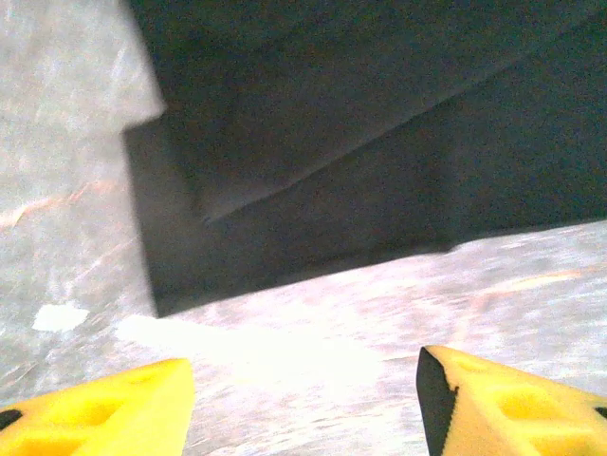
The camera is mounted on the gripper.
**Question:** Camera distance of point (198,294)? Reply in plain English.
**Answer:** 192 mm.

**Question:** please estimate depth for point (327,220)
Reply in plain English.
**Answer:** It's roughly 205 mm from the lens.

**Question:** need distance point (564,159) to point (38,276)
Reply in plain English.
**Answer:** The distance is about 312 mm.

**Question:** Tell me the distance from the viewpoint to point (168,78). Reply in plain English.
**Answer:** 170 mm.

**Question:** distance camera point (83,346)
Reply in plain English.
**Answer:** 180 mm or so.

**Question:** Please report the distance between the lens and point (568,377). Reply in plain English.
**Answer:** 284 mm from the camera.

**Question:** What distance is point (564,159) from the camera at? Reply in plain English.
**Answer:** The camera is 244 mm from point (564,159).

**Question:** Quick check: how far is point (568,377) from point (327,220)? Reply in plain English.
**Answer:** Somewhere around 239 mm.

